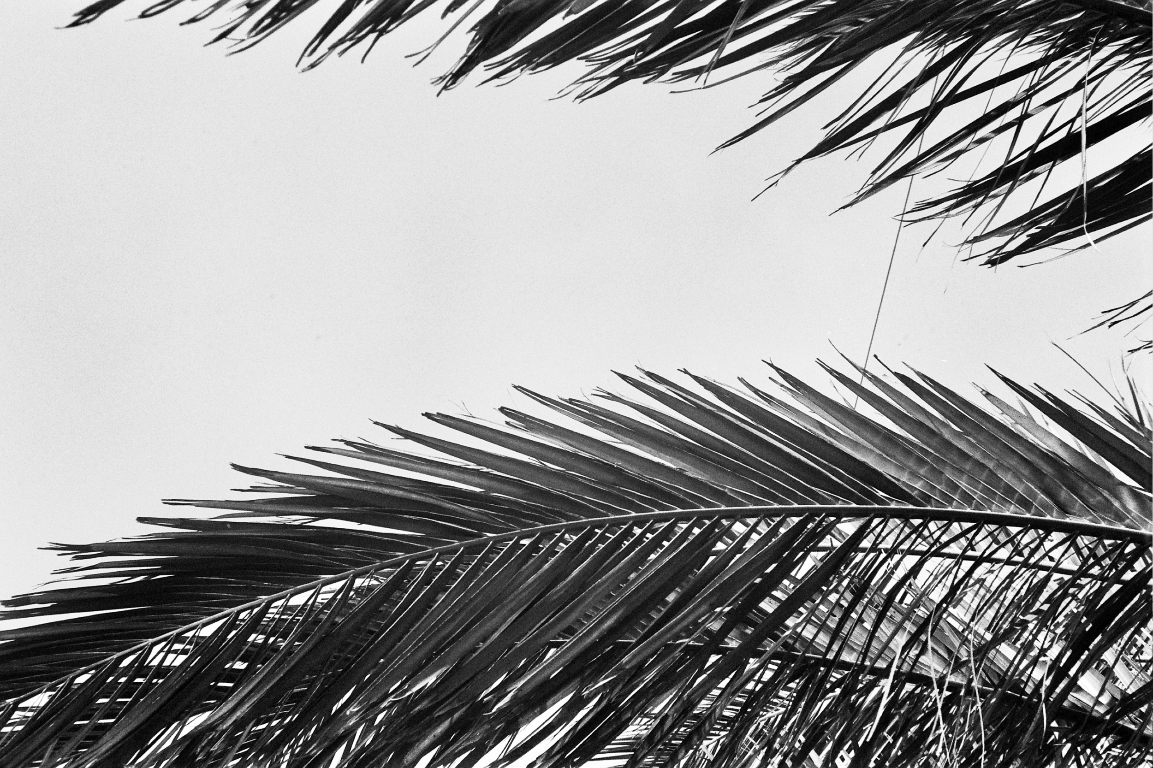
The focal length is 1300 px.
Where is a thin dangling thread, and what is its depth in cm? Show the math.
Pixel: (883, 290)
Edges: (853, 410), (911, 176)
Span in the image = sqrt((911 - 853)**2 + (410 - 176)**2) = 241 px
True span ~ 43.0 cm
Distance = focal length * true span / span in the image = 1300 * 43.0 / 241 = 232.0 cm
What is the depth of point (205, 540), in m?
1.985
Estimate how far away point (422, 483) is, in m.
2.042
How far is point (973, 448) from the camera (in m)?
1.989
